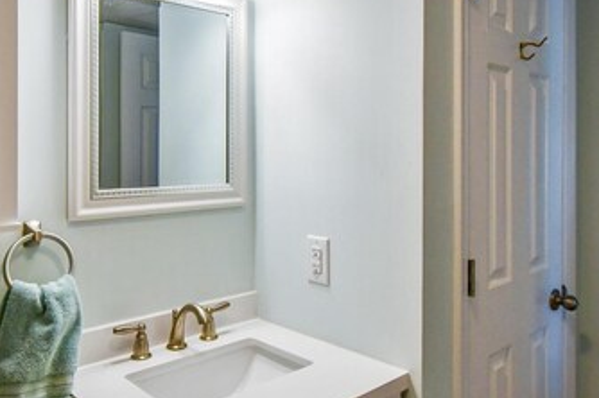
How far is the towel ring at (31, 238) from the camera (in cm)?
133.1
